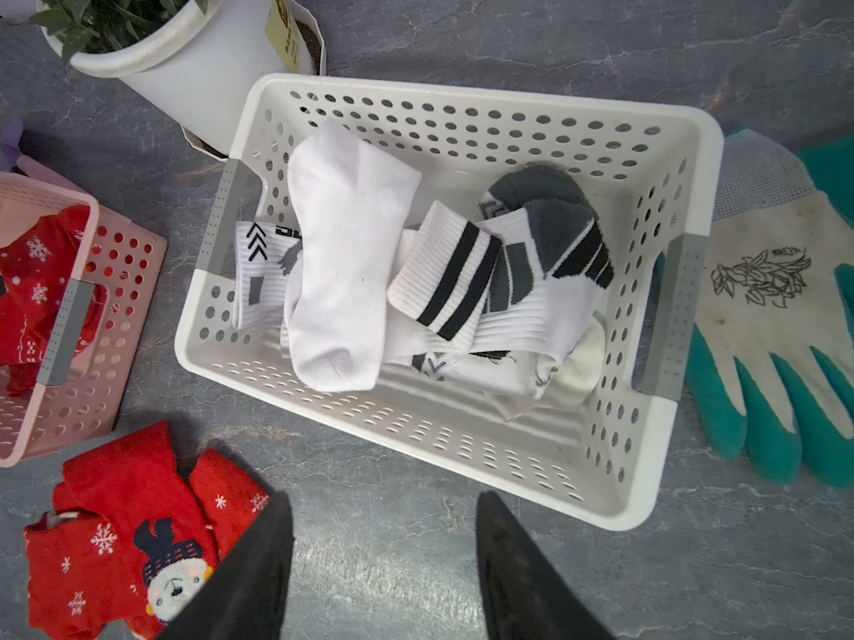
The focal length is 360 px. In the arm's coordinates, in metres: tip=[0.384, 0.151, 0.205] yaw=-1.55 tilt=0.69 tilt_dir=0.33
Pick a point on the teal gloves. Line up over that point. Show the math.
Teal gloves: pixel (780, 310)
Going straight down, the gripper lands at: (432, 445)
Gap right in the image ≈ 0.204 m
Gap up in the image ≈ 0.073 m
Image right, in the arm's axes = (cos(yaw), sin(yaw)) = (cos(-1.55), sin(-1.55)) = (0.021, -1.000)
Image up, in the arm's axes = (-sin(yaw), cos(yaw)) = (1.000, 0.021)
Move = gap right × image right + gap up × image up = 0.204 × (0.021, -1.000) + 0.073 × (1.000, 0.021) = (0.077, -0.202) m
New position = tip + move = (0.384, 0.151) + (0.077, -0.202) = (0.461, -0.051) m
Length of the move = √(0.077² + (-0.202)²) = 0.216 m
Lined up before moving (within 0.02 m)? 0.216 ≥ 0.02, so no
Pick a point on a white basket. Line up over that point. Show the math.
White basket: pixel (476, 460)
Going straight down, the gripper lands at: (432, 445)
Gap right in the image ≈ 0.025 m
Gap up in the image ≈ -0.009 m
Image right, in the arm's axes = (cos(yaw), sin(yaw)) = (cos(-1.55), sin(-1.55)) = (0.021, -1.000)
Image up, in the arm's axes = (-sin(yaw), cos(yaw)) = (1.000, 0.021)
Move = gap right × image right + gap up × image up = 0.025 × (0.021, -1.000) + (-0.009) × (1.000, 0.021) = (-0.008, -0.025) m
New position = tip + move = (0.384, 0.151) + (-0.008, -0.025) = (0.376, 0.126) m
Length of the move = √((-0.008)² + (-0.025)²) = 0.026 m
Lined up before moving (within 0.02 m)? 0.026 ≥ 0.02, so no
